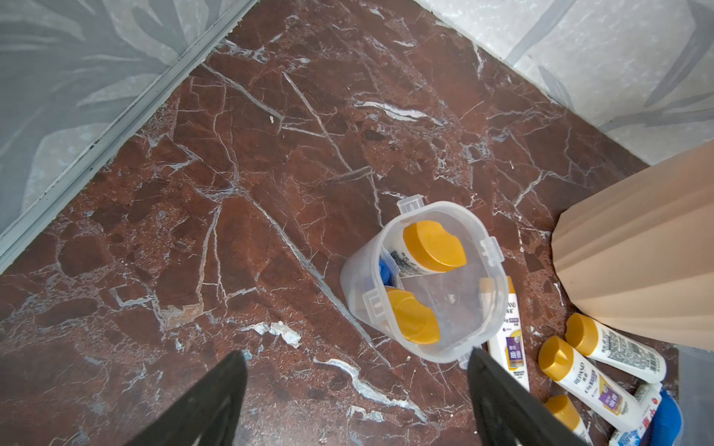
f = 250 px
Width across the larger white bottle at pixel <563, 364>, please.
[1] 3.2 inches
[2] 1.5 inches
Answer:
[2]
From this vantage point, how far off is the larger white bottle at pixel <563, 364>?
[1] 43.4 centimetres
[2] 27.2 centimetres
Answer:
[2]
